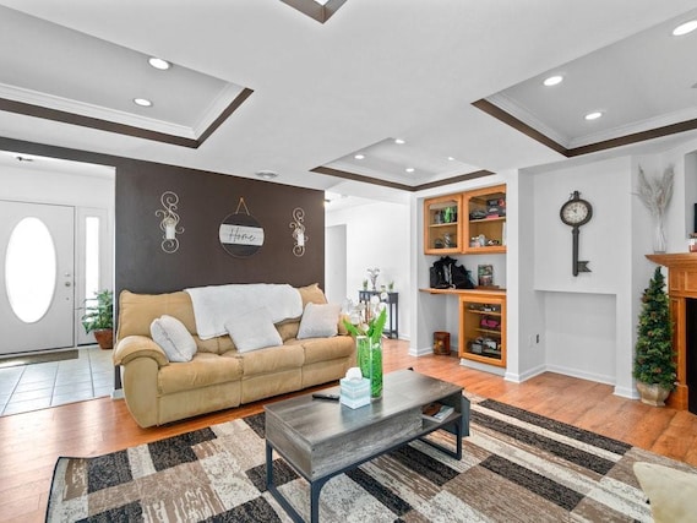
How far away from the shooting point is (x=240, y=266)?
434 cm

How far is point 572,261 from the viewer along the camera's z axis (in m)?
3.94

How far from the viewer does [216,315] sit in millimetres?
3645

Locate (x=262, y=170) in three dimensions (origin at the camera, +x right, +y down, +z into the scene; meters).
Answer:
(-0.95, -1.01, 4.02)

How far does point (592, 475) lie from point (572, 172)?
3.08 m

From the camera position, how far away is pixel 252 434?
2768mm

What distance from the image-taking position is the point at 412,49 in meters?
1.74

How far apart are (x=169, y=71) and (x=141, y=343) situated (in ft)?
6.57

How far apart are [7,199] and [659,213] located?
7.86 m

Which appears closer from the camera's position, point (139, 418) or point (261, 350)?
point (139, 418)

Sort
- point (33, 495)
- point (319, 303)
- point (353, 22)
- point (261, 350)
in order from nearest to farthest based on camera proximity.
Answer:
point (353, 22) < point (33, 495) < point (261, 350) < point (319, 303)

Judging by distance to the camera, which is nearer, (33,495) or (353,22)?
(353,22)

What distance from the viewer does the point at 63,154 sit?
128 inches

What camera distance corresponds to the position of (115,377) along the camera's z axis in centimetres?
355

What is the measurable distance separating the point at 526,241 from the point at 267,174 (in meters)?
3.08

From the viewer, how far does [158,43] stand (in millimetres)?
1718

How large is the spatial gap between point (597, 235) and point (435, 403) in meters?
2.72

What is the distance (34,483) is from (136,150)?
8.67 feet

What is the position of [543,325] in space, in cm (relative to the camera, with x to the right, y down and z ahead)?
(236, 77, 436)

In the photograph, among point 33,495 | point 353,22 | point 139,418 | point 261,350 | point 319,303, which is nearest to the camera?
point 353,22

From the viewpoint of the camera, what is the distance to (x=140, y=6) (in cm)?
148

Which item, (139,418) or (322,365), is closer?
(139,418)

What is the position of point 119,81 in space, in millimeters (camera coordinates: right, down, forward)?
(-1527, -1201, 2419)
